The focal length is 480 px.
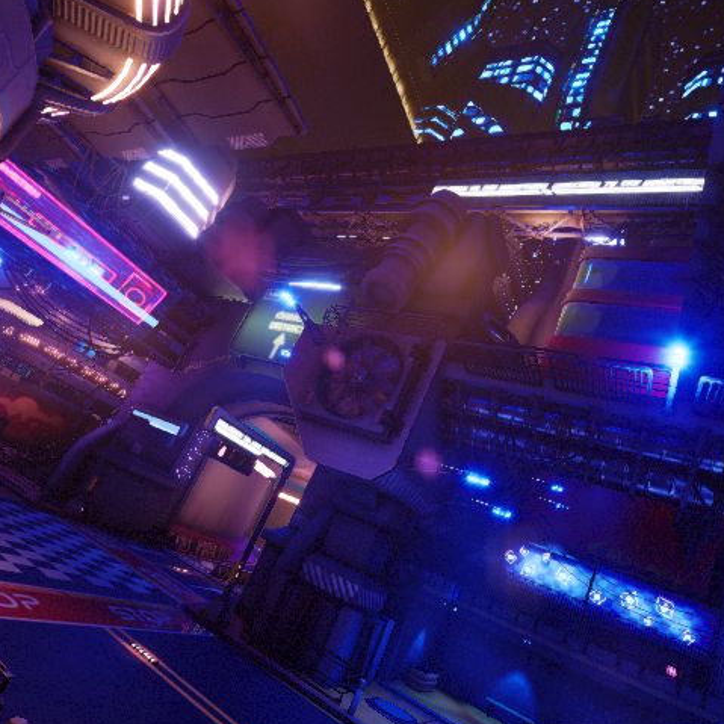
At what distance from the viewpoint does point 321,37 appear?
79.7 metres

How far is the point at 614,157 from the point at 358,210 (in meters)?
26.6

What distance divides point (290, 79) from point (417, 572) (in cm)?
8386

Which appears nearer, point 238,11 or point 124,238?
point 238,11

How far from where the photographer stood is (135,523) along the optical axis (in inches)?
1227

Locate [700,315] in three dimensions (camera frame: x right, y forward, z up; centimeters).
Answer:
(1303, 1845, 173)

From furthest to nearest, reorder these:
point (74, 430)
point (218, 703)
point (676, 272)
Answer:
point (74, 430) → point (676, 272) → point (218, 703)

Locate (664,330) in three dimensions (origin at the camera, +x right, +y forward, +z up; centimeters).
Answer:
(2340, 3710, 232)

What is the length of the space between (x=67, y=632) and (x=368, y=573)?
10.8 metres

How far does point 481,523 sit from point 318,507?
1098 centimetres

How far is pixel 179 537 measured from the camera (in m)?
33.5

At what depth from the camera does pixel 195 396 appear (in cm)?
3339

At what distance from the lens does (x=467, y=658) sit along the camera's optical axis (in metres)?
24.6

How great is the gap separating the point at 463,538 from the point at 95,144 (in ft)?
83.8

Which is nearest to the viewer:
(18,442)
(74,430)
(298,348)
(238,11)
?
(238,11)

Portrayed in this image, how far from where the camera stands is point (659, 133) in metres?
42.8

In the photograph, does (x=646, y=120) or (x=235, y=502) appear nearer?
(x=235, y=502)

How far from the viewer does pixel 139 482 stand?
3104cm

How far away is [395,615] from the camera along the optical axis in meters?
21.4

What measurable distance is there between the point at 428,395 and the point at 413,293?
9.40m

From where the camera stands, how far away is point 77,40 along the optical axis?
19.8 feet

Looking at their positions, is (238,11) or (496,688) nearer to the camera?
(238,11)

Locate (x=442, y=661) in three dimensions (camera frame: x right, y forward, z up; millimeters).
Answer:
(4408, 25045, -16452)
